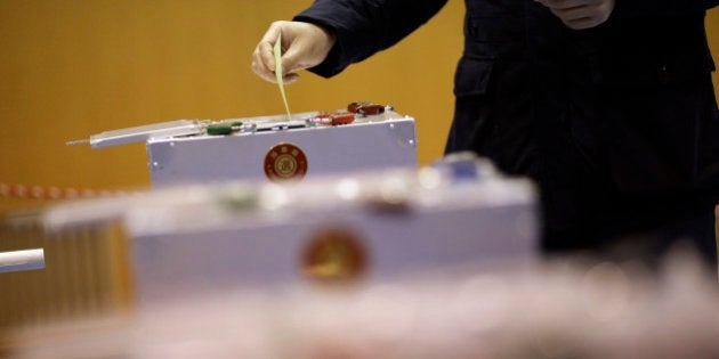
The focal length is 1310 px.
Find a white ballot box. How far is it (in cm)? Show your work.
Pixel: (318, 229)
Opposite edges: (48, 226), (534, 215)
Apparent size = √((534 − 48)² + (226 − 215)²) = 486 px
Actual size ≈ 52.0 cm
Distance = focal length × actual size / apparent size = 1310 × 52.0 / 486 = 140.2 cm
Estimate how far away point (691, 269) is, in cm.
134.9
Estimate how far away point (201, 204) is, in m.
1.418
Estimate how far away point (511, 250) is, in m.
1.411
